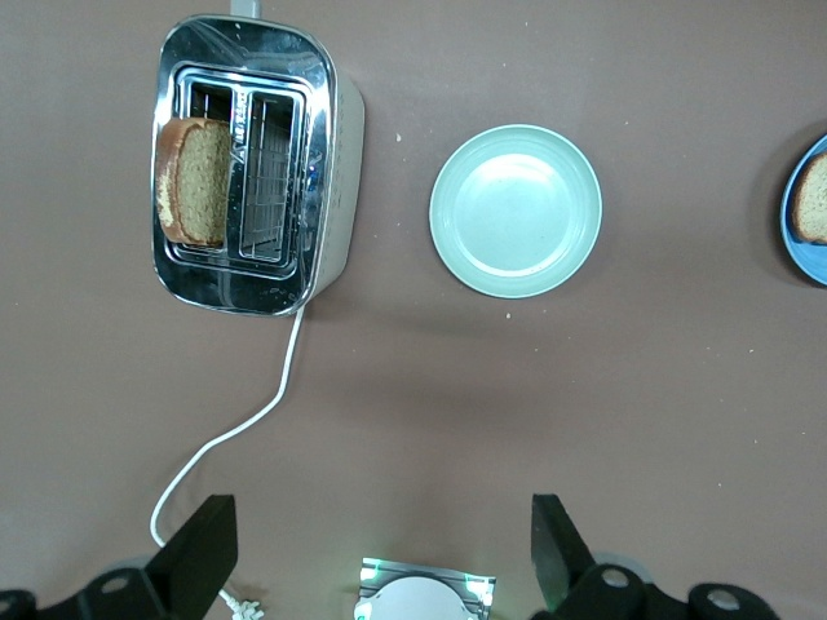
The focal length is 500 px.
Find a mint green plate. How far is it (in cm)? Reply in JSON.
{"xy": [516, 211], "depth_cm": 59.6}
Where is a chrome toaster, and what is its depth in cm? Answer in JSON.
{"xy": [252, 160], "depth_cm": 43.3}
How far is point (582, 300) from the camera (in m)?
0.626
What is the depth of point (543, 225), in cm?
59.8
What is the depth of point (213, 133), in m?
0.422
